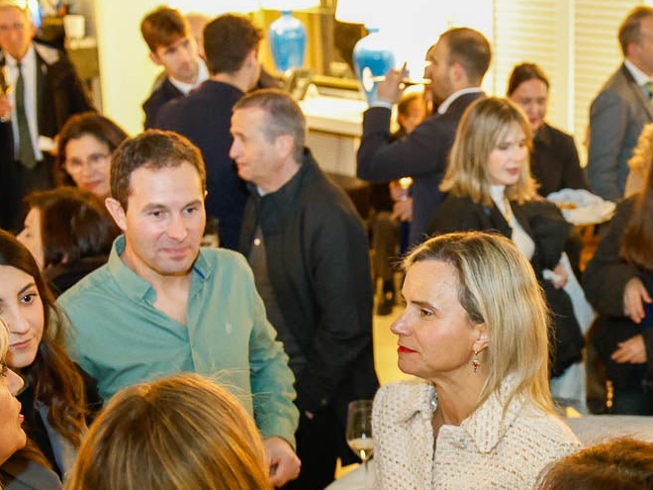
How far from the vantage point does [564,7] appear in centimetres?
655

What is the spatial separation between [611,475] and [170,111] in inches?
153

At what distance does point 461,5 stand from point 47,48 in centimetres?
248

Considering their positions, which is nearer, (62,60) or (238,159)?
(238,159)

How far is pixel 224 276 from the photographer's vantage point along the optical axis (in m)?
2.97

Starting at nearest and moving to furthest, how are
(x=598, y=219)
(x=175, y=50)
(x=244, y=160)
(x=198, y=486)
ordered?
(x=198, y=486), (x=244, y=160), (x=598, y=219), (x=175, y=50)

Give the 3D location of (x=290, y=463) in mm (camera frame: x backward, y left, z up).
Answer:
(-2821, 88, -533)

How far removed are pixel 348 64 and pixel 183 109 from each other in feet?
11.3

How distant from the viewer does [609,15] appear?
20.9ft

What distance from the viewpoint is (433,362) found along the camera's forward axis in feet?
7.32

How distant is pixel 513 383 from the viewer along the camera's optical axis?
221 cm

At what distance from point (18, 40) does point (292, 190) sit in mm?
3225

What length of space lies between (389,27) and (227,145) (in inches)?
117

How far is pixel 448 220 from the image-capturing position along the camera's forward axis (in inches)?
154

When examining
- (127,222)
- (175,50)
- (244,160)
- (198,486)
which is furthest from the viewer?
(175,50)

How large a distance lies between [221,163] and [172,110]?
0.42m

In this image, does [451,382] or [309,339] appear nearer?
[451,382]

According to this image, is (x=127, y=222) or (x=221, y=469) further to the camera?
(x=127, y=222)

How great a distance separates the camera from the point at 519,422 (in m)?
2.17

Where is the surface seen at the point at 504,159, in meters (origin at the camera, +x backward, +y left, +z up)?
(-3.90, -0.60, 0.29)

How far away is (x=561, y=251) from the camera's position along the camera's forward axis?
4.02 metres

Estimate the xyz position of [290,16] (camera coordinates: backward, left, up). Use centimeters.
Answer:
(-819, 25, 159)

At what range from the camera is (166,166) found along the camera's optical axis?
2.83 metres
